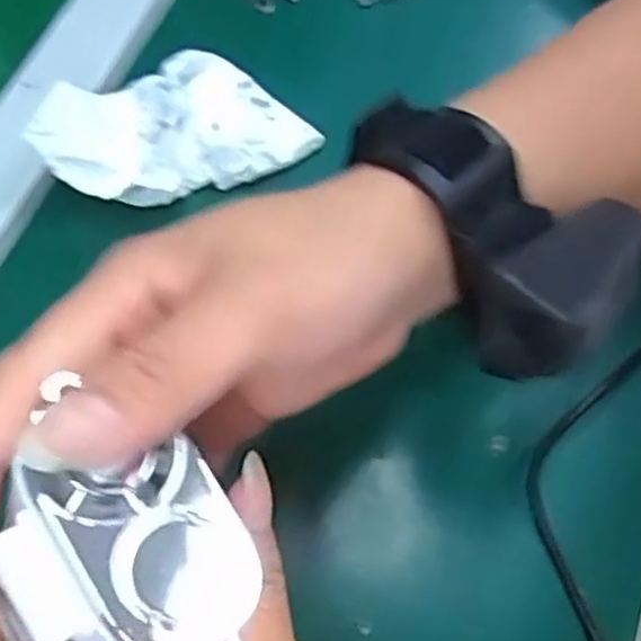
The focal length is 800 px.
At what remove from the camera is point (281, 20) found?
41.2 cm

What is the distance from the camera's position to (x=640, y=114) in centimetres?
25.5

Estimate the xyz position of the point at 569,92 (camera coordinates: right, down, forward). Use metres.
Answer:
(0.081, -0.074, 0.257)

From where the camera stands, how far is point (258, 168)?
14.29 inches

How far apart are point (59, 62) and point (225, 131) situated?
0.104 meters

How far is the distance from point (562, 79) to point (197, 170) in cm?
17.0

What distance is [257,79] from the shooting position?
1.275ft

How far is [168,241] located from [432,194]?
7.4 cm

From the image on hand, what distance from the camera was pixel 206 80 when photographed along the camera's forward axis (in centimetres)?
38.2

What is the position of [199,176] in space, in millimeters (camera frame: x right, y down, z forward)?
(-54, -65, 365)

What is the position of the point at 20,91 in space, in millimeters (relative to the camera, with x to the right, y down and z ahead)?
(-143, -110, 389)

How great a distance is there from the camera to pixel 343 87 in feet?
1.286

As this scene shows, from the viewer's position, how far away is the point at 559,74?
0.860 feet

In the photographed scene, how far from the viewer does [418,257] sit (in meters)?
0.220

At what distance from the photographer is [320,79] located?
15.50 inches
